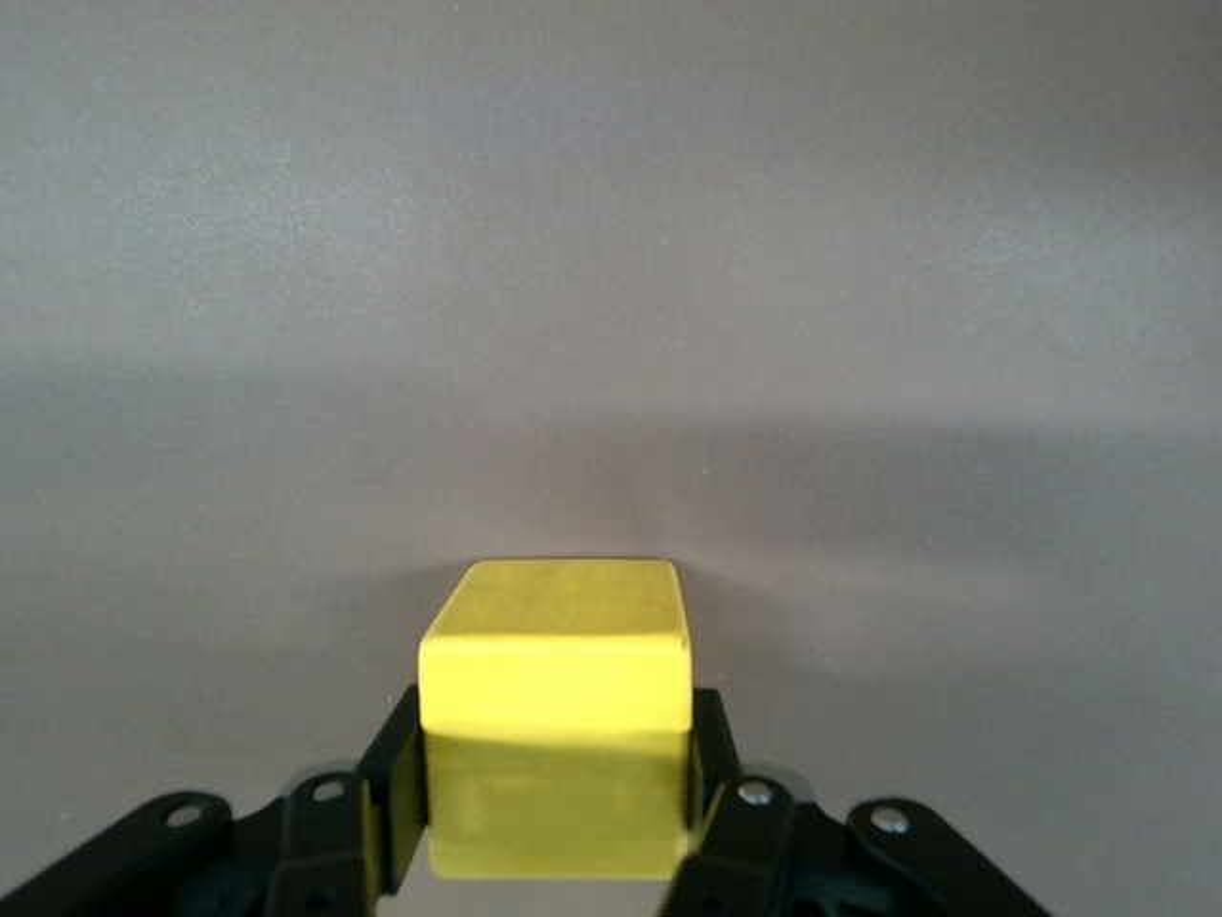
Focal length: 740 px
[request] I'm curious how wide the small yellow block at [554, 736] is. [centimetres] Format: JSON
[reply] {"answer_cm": 4.9}
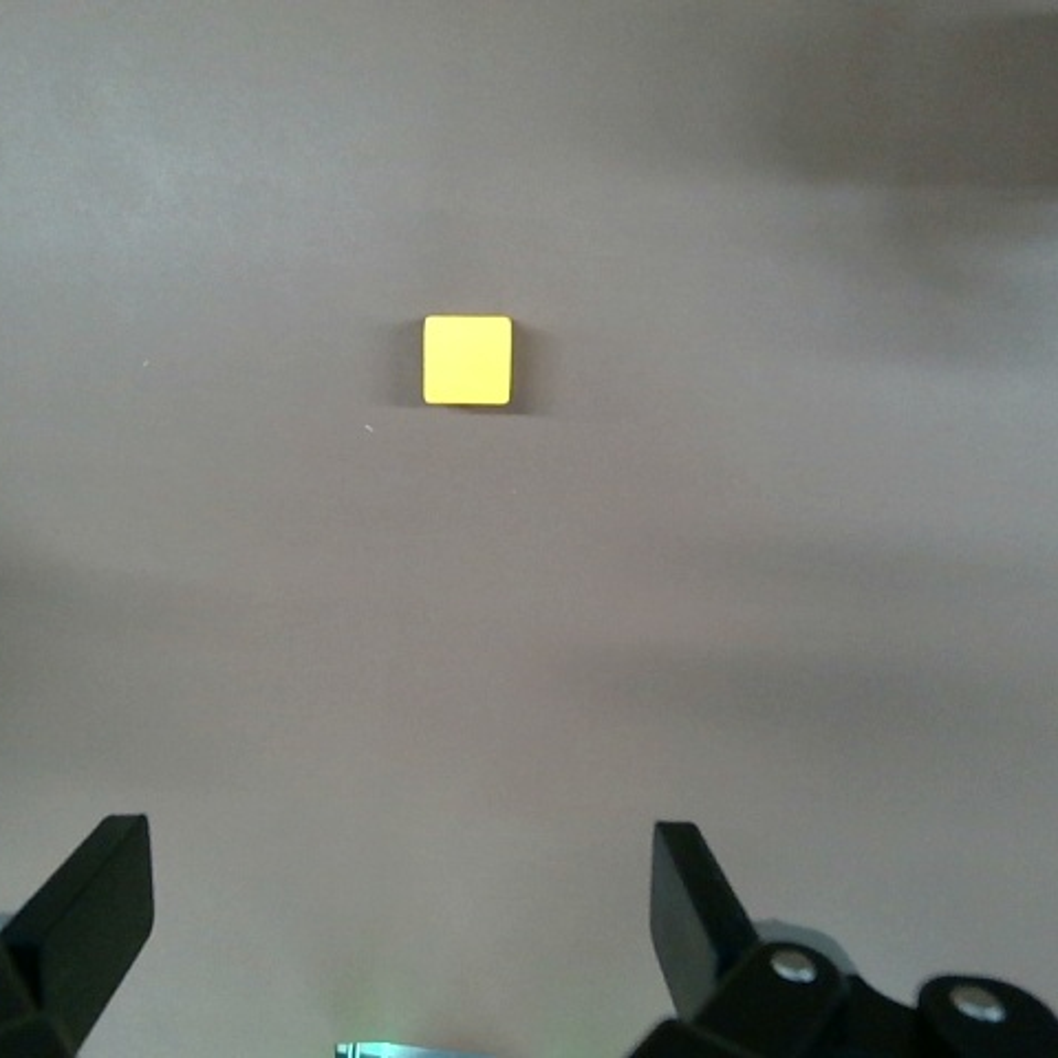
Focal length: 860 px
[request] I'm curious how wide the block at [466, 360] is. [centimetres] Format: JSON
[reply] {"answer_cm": 5.2}
